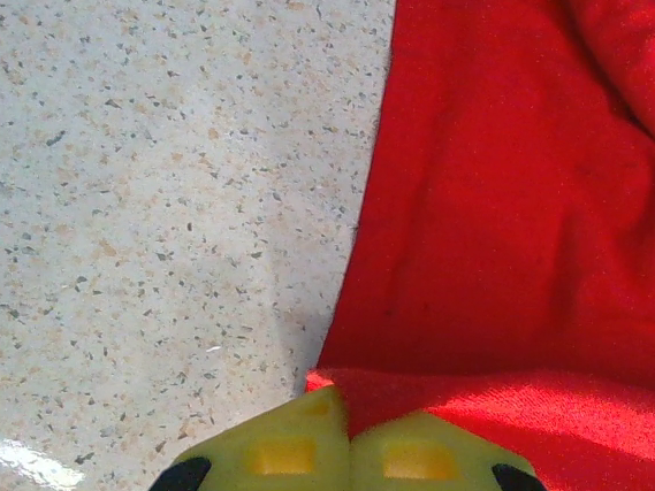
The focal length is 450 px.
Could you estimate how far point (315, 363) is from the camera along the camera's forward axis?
0.188 meters

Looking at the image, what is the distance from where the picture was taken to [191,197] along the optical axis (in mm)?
181

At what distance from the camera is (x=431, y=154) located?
20.8 centimetres

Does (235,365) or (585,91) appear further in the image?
(585,91)

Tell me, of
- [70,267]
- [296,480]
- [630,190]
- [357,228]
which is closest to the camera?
[296,480]

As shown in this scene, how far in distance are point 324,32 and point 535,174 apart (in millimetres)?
122

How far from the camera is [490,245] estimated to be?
209 mm

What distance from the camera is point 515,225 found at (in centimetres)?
21.3

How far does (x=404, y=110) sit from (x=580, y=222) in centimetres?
10.5

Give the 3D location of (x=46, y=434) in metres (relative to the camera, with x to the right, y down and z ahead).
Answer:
(-0.101, 0.068, 0.163)

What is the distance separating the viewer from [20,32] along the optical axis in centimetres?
17.1

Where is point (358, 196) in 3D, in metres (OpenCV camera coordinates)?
(0.014, -0.022, 0.198)

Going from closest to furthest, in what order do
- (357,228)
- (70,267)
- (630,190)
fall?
(70,267) < (357,228) < (630,190)

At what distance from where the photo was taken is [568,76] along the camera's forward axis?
228mm

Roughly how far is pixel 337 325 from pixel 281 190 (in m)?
0.062

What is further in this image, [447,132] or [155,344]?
[447,132]

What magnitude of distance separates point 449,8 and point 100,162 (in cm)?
17.3

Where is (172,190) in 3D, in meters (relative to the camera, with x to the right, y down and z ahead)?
(-0.061, -0.022, 0.179)

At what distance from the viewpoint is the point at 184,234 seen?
0.179 m

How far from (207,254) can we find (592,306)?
180mm

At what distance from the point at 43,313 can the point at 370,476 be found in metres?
0.152

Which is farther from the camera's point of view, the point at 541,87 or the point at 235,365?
the point at 541,87

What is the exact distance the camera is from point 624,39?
0.213 meters
